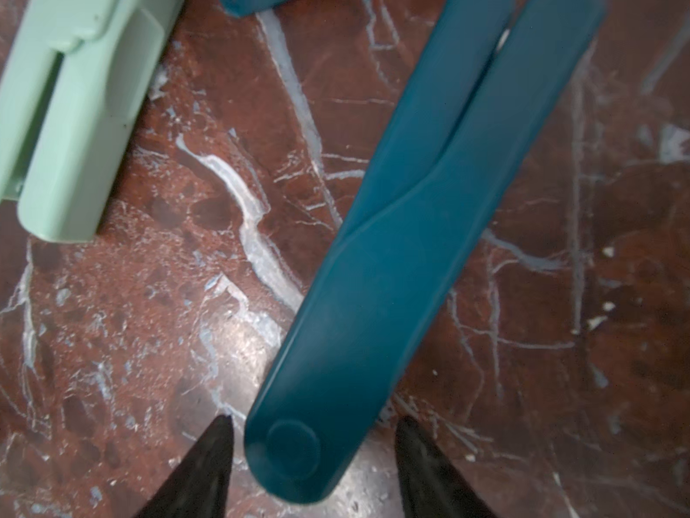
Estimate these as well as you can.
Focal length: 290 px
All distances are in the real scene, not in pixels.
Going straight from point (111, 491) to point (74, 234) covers 10.4cm.
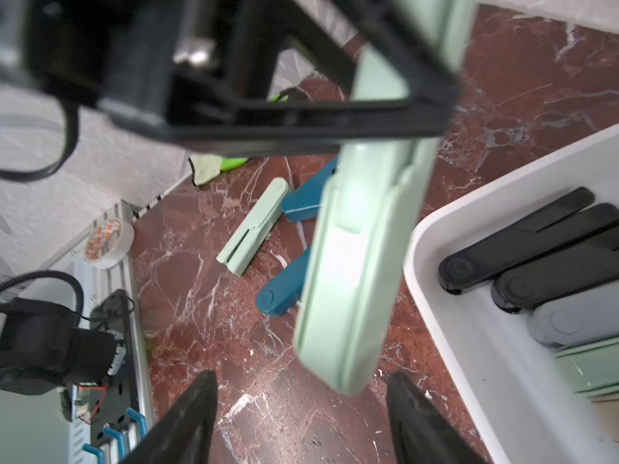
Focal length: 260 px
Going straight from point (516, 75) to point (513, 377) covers 33.5cm.
